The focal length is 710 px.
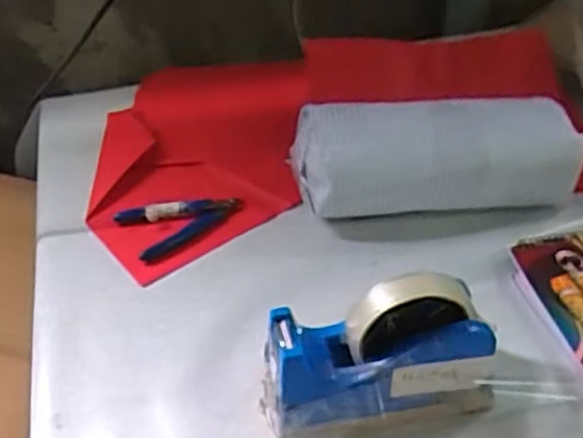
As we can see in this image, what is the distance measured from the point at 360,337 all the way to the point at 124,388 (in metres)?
0.194

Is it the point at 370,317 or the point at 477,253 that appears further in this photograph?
the point at 477,253

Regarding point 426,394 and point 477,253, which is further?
point 477,253

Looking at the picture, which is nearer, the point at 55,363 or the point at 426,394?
the point at 426,394

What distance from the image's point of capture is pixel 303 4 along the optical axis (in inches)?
40.74

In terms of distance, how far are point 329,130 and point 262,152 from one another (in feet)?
0.793

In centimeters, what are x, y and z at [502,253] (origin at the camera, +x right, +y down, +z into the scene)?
(18.9, 3.1, 64.2)

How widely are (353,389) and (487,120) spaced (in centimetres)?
30.0

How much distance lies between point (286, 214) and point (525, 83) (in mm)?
341

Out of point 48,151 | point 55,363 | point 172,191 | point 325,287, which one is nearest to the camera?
point 55,363

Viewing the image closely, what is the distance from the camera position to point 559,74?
0.807 metres

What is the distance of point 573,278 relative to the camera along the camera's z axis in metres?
0.598

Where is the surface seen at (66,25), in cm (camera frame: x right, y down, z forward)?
(-28.5, -24.5, 88.7)

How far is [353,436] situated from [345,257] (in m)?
0.191

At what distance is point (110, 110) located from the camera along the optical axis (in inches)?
33.80

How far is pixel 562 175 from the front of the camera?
658 millimetres

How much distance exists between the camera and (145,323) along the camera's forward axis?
0.596 metres

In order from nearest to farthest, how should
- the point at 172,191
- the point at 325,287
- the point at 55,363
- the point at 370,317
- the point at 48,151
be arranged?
the point at 370,317 → the point at 55,363 → the point at 325,287 → the point at 172,191 → the point at 48,151

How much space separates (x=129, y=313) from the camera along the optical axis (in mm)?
603

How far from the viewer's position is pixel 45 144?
821 millimetres

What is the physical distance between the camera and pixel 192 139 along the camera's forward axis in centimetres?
88.6

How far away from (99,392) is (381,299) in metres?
0.234

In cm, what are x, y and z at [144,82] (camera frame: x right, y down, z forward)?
(-17.6, -16.3, 84.3)
